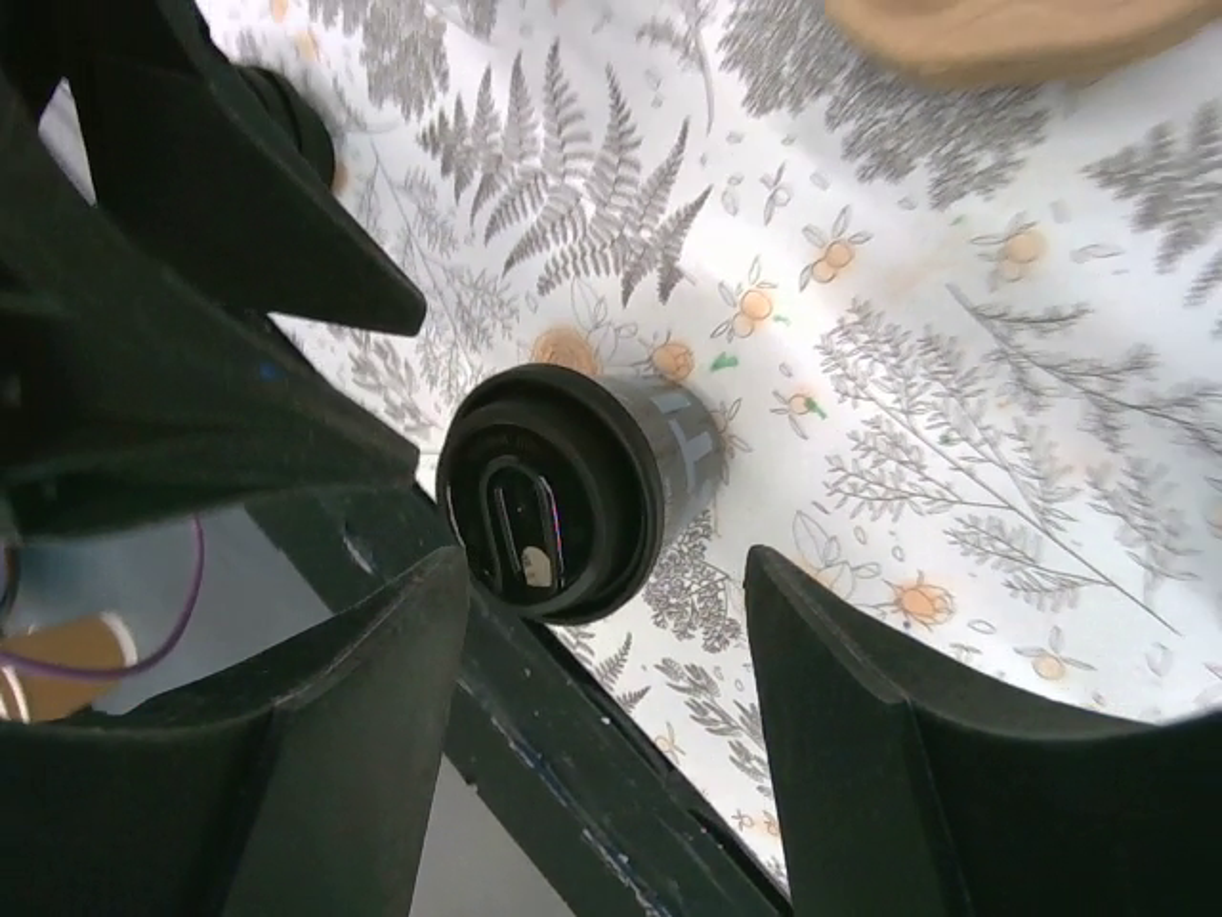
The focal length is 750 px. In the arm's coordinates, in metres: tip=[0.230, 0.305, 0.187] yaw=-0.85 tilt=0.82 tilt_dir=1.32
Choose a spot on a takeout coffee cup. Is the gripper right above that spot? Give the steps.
Takeout coffee cup: at (569, 472)
Where the gripper would land: (836, 432)
Offset right in the image: about -0.053 m
Offset up in the image: about -0.001 m
Image right, in the arm's axes = (cos(yaw), sin(yaw)) = (cos(-0.85), sin(-0.85)) = (0.660, -0.751)
Image up, in the arm's axes = (-sin(yaw), cos(yaw)) = (0.751, 0.660)
Move = offset right * image right + offset up * image up = -0.053 * (0.660, -0.751) + (-0.001) * (0.751, 0.660) = (-0.036, 0.039) m
New position = tip + move = (0.230, 0.305) + (-0.036, 0.039) = (0.194, 0.344) m
Length of the move = sqrt((-0.036)^2 + 0.039^2) = 0.053 m
Lined up (within 0.02 m)? 0.053 >= 0.02, so no
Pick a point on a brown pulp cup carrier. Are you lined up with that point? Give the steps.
Brown pulp cup carrier: at (948, 42)
Where the gripper would land: (836, 432)
Offset right in the image: about 0.041 m
Offset up in the image: about 0.113 m
Image right, in the arm's axes = (cos(yaw), sin(yaw)) = (cos(-0.85), sin(-0.85)) = (0.660, -0.751)
Image up, in the arm's axes = (-sin(yaw), cos(yaw)) = (0.751, 0.660)
Move = offset right * image right + offset up * image up = 0.041 * (0.660, -0.751) + 0.113 * (0.751, 0.660) = (0.112, 0.044) m
New position = tip + move = (0.230, 0.305) + (0.112, 0.044) = (0.342, 0.349) m
Length of the move = sqrt(0.112^2 + 0.044^2) = 0.120 m
Lined up (within 0.02 m)? 0.120 >= 0.02, so no
